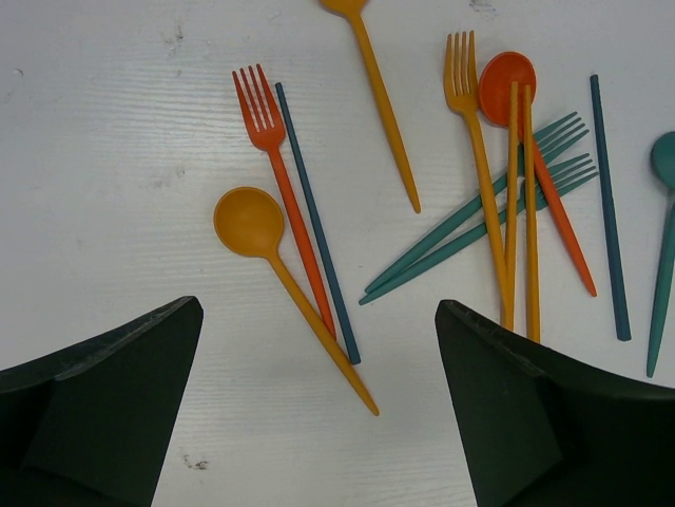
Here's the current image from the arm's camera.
Compared with the fingertips, the dark teal handle at pixel [661, 295] sits off to the side by 24.0 centimeters to the right.
With the gripper as reference, the orange spoon at pixel [509, 68] sits to the right.
In this image, the depth of the dark teal handle at pixel [661, 295] is roughly 29.1 centimeters.
